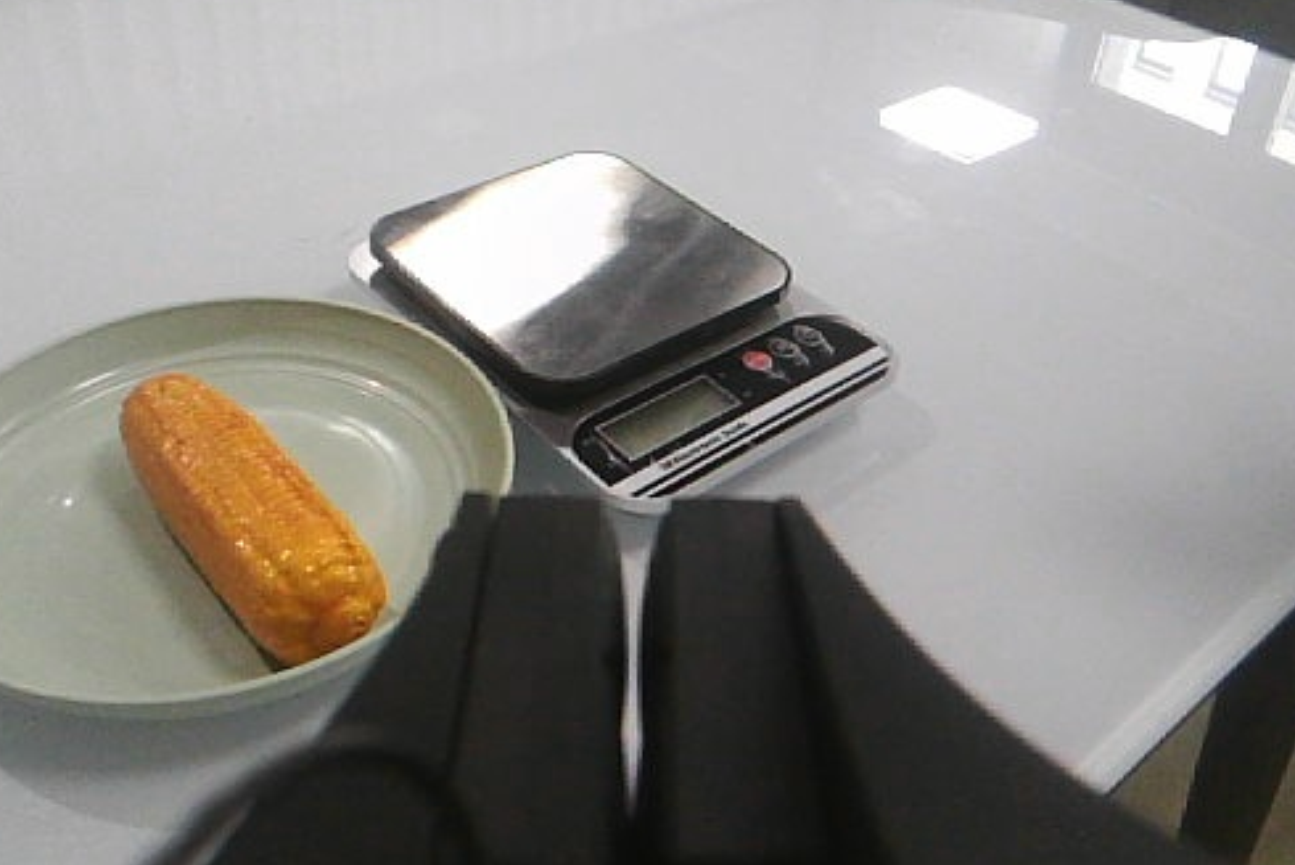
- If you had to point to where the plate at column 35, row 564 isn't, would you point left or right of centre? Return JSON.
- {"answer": "right"}
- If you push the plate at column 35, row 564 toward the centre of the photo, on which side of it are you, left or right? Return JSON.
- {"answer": "left"}
